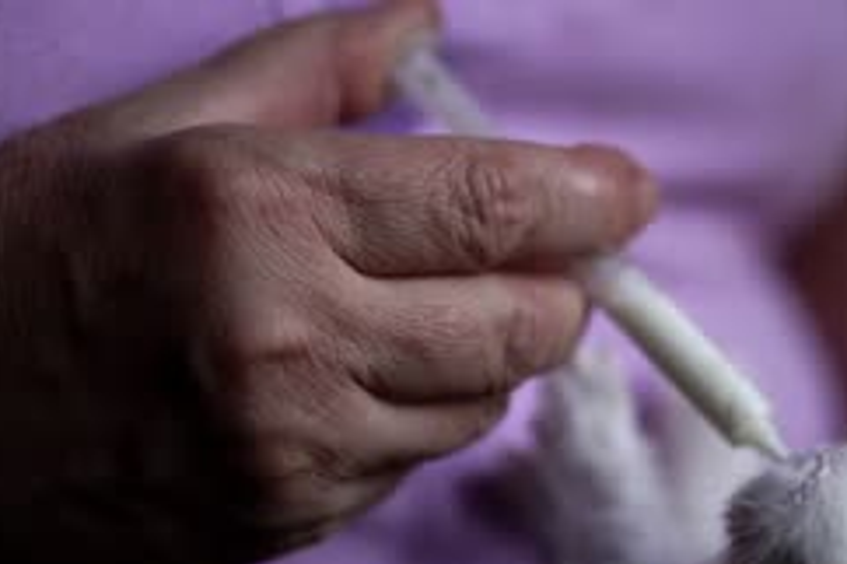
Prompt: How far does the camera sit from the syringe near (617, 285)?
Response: I'd estimate 50.7cm.

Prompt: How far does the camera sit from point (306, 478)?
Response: I'd estimate 47.5cm.

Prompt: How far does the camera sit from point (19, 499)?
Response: I'd estimate 47.4cm.

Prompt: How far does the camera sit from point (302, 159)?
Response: I'd estimate 45.8cm.

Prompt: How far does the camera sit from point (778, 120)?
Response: I'd estimate 62.1cm.

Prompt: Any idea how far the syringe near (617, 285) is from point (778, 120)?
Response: Straight line: 12.8cm.

